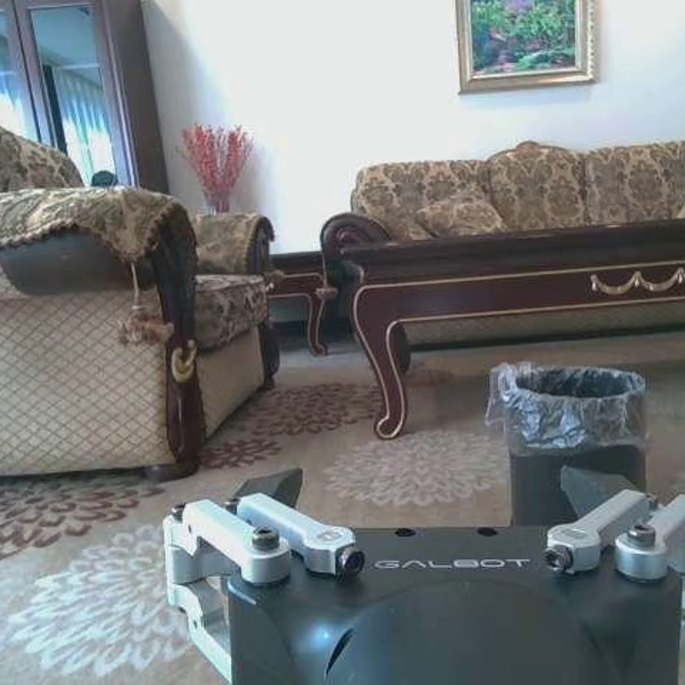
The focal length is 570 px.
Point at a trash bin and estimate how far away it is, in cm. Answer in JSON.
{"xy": [578, 417], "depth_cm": 79.0}
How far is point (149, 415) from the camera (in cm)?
125.6
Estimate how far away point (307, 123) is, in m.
3.333
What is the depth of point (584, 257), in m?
1.411
